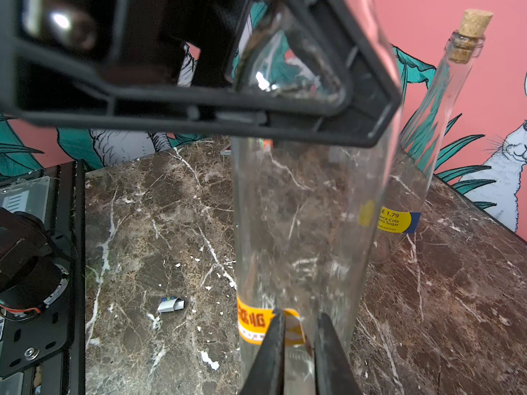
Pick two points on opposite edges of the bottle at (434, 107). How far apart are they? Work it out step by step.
Physical span ~ 33.6 cm
Opposite edges: (380, 263), (469, 9)
Span in pixels = sqrt((469 - 380)**2 + (263 - 9)**2) = 269 px
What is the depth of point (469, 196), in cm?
55.3
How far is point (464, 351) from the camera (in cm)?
33.3
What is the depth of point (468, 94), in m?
0.491
